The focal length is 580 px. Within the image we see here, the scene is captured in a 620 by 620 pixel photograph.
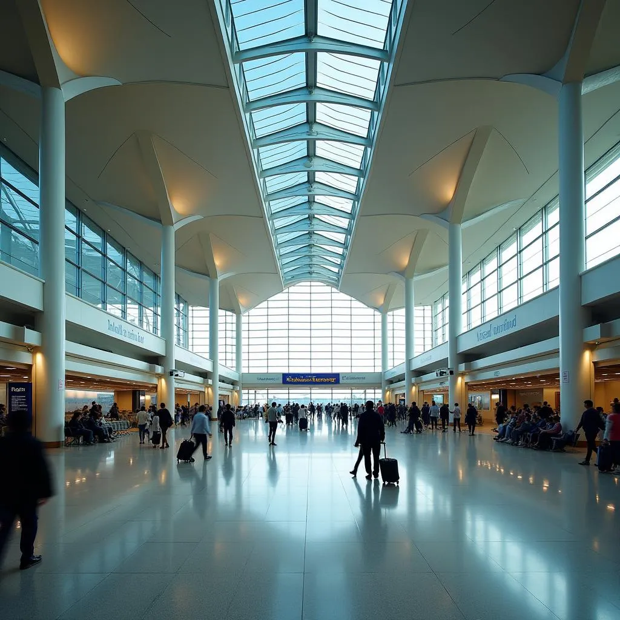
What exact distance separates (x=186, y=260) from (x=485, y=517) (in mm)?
30868

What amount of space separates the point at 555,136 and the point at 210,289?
23.3m

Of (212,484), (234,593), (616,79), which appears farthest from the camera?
(616,79)

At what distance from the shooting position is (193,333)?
52.6 meters

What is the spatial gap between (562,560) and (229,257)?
3215cm

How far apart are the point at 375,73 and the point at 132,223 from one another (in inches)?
535

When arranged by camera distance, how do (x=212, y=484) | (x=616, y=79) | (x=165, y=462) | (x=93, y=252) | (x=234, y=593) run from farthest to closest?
1. (x=93, y=252)
2. (x=616, y=79)
3. (x=165, y=462)
4. (x=212, y=484)
5. (x=234, y=593)

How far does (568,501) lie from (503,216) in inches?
849

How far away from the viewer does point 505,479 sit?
32.3 feet

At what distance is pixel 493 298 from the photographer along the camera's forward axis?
3316 centimetres

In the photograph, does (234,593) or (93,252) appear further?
(93,252)

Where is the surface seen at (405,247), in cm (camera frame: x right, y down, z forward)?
(566, -372, 3434)

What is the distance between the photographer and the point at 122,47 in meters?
15.0

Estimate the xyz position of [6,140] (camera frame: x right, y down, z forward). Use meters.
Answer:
(-9.71, -5.41, 18.50)

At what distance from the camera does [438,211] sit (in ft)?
88.6

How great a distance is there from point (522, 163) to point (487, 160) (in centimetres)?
130

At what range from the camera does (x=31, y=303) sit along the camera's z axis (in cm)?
1433

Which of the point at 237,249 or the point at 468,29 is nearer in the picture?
the point at 468,29

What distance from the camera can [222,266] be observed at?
122 feet

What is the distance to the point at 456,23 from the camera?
14328 mm

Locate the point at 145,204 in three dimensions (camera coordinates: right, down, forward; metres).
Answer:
(-7.24, -4.61, 25.38)

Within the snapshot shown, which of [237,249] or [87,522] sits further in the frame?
[237,249]

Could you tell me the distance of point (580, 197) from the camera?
47.7 ft
